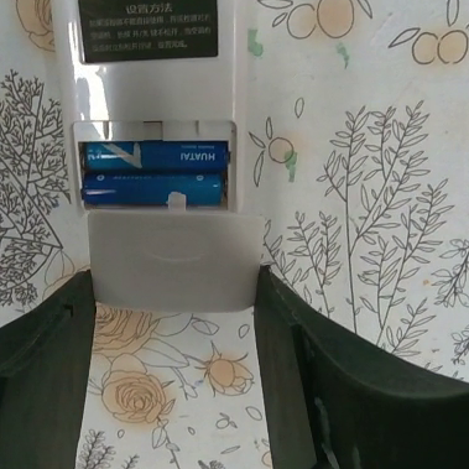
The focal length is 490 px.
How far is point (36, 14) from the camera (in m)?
0.147
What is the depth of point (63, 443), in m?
0.105
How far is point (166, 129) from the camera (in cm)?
14.2
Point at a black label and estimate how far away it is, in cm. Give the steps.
Position in the image: (173, 25)
Endpoints: (82, 29), (217, 23)
Size in the image = √((217 - 82)² + (29 - 23)²) = 135 px
Real size ≈ 3.6 cm
Depth = focal length · real size / size in the image = 490 · 3.6 / 135 = 13.1 cm
